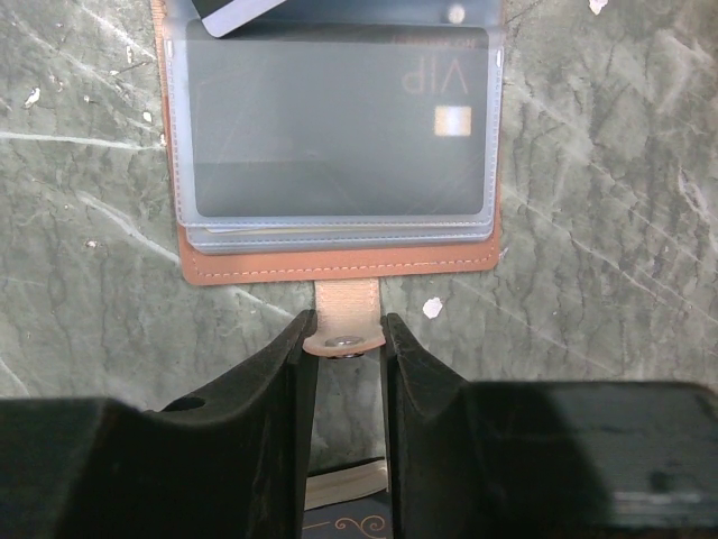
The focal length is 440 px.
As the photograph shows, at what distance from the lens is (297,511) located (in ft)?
0.337

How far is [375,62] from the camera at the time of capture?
12.6 centimetres

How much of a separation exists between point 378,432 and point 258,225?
0.089 meters

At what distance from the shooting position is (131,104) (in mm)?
133

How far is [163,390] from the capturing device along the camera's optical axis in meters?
0.154

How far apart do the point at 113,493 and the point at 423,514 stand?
1.74 inches

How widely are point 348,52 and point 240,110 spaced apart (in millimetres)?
35

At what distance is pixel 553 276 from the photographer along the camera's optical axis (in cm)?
15.7

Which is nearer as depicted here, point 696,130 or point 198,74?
point 198,74

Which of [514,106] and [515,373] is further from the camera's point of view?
[515,373]

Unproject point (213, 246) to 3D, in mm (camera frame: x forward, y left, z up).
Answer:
(134, 47, 6)

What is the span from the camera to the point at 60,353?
148 mm

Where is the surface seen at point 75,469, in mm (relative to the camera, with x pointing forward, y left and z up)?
(31, 21, -15)

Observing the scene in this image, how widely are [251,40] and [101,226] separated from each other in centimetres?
7.5

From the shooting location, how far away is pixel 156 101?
0.438ft

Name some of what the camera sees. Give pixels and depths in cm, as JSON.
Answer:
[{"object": "dark card marked VIP", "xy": [337, 124], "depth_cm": 12.8}]

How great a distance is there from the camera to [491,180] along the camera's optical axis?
0.451 feet

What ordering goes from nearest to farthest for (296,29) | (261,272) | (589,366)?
(296,29) < (261,272) < (589,366)
